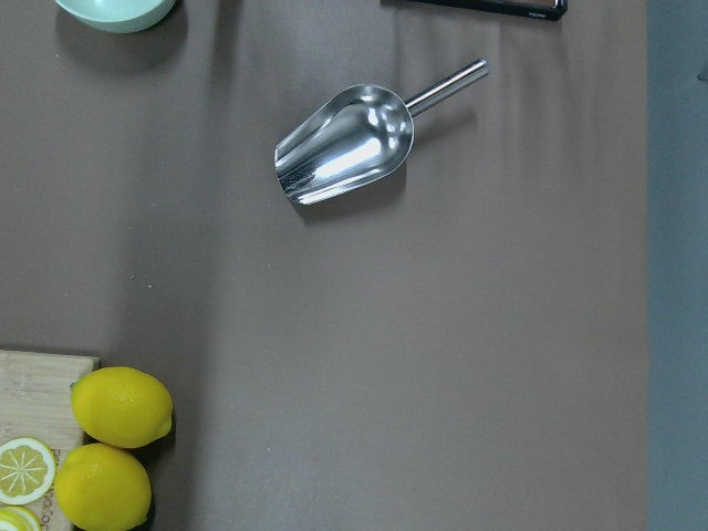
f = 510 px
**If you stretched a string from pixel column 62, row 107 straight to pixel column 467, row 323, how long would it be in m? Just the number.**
0.473

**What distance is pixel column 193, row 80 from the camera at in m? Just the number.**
0.541

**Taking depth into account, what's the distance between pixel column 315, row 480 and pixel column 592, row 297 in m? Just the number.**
0.345

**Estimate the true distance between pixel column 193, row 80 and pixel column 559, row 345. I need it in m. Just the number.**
0.477

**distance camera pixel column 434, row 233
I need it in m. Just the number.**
0.542

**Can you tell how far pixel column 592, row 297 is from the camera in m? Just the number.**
0.549

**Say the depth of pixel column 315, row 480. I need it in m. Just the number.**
0.499

